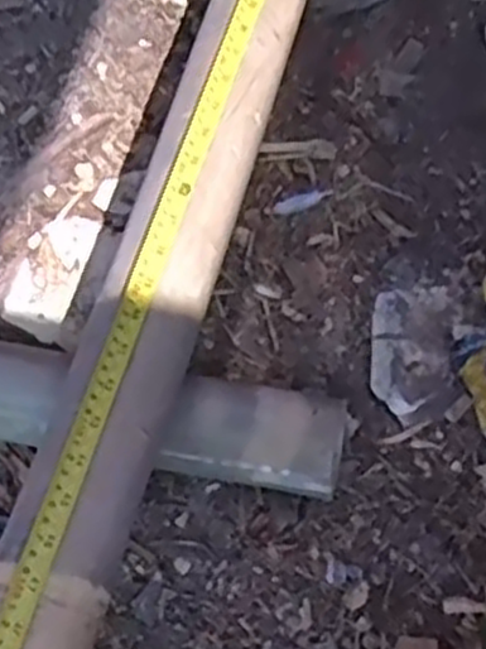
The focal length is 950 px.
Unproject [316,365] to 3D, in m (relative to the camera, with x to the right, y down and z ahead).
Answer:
(0.058, 0.033, 0.743)

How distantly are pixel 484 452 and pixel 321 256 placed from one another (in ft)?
0.69

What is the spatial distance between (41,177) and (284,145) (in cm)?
21.2

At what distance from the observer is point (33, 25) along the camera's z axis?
0.93 metres

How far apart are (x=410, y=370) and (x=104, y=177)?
1.028 ft

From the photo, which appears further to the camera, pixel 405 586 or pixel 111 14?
pixel 111 14

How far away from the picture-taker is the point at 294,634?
63.5 centimetres

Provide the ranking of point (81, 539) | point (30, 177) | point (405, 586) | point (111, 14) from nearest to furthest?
point (81, 539)
point (405, 586)
point (30, 177)
point (111, 14)

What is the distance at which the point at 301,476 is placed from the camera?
0.64m

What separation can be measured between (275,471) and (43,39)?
0.51m

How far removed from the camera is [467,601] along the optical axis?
0.64m

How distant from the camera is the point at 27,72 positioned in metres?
0.90

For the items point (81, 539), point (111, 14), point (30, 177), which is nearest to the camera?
point (81, 539)

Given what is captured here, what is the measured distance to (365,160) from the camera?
82.2 centimetres

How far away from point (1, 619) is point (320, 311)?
0.37 metres

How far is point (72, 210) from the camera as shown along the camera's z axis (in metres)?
0.80

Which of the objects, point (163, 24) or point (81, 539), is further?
point (163, 24)

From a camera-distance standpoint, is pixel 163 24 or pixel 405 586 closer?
pixel 405 586

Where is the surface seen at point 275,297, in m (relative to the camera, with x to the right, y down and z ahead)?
(0.027, -0.021, 0.768)

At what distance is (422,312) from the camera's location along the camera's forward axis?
0.76m

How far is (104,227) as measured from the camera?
79.2 cm

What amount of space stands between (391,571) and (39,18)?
0.62 meters

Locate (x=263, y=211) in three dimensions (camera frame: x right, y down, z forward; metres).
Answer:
(0.017, -0.094, 0.803)
